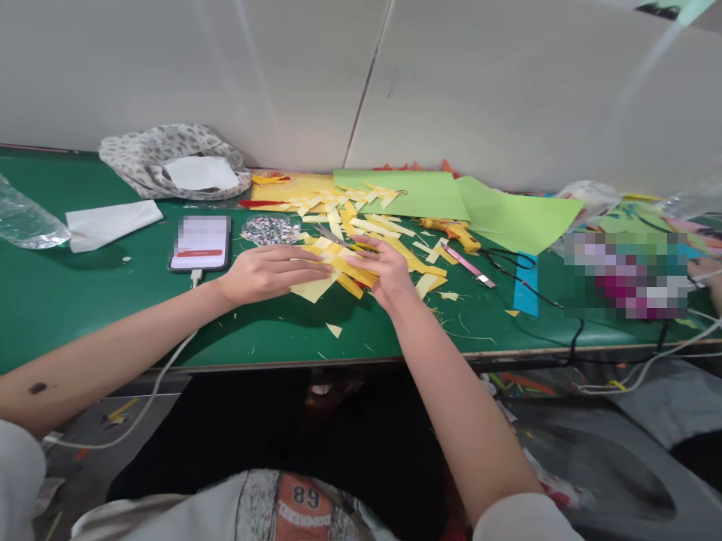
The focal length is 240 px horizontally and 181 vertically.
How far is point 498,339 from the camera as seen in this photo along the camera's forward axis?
1.186 ft

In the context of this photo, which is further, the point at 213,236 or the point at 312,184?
the point at 312,184

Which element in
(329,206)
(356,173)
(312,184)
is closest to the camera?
(329,206)

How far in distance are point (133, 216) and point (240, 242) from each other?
19.6 centimetres

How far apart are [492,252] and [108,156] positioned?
2.523ft

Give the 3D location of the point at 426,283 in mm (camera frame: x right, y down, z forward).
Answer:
(102, 28, 397)

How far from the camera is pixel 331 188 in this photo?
538mm

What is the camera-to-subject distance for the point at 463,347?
0.338 meters

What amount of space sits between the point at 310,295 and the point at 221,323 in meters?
0.123

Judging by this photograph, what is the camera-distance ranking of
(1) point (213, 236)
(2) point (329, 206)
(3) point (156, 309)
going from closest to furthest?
(3) point (156, 309) → (1) point (213, 236) → (2) point (329, 206)

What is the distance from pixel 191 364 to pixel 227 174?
44.1 centimetres

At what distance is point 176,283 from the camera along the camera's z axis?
0.289 meters

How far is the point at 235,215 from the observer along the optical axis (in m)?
0.402

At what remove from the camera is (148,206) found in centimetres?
37.1

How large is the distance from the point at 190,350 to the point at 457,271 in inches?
16.83

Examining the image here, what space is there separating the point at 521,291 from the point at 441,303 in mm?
169

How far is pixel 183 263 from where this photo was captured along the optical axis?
30.0 centimetres

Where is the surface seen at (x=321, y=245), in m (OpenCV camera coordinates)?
(-0.052, -0.043, 0.298)

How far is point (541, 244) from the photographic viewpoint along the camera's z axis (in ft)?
1.859

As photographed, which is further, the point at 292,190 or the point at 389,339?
the point at 292,190

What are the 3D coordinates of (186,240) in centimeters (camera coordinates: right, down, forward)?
(-27.6, -6.2, 33.7)

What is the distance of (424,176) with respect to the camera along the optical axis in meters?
0.632

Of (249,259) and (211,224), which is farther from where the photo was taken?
(211,224)
